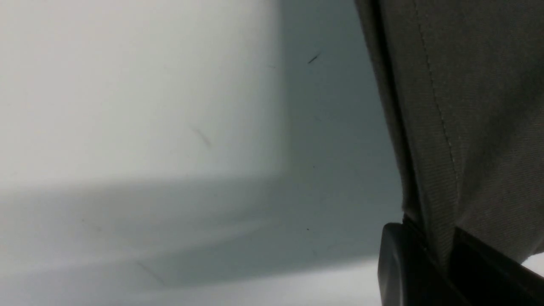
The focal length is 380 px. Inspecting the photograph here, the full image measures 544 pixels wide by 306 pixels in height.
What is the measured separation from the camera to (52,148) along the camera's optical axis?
170mm

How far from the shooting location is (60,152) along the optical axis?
17.1 cm

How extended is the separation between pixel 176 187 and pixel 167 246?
2.9 cm

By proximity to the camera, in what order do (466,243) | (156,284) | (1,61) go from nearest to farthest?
(466,243) < (1,61) < (156,284)

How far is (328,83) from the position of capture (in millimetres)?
182

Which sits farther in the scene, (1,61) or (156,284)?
(156,284)

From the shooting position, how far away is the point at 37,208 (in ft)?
0.567

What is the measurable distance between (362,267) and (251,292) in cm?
5.9

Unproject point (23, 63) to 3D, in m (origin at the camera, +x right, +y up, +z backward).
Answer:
(-0.106, 0.040, -0.163)

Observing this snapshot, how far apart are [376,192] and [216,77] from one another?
97 millimetres

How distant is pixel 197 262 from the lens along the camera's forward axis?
0.614 feet

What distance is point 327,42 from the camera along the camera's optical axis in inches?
7.05

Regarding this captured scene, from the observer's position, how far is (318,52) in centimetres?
17.9

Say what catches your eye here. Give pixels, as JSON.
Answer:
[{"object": "shirt", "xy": [467, 127]}]

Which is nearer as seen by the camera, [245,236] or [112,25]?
[112,25]

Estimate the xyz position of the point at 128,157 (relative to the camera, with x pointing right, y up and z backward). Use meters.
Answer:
(-0.066, 0.000, -0.175)

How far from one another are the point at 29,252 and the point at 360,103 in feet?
0.553

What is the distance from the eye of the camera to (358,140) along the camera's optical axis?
0.188m
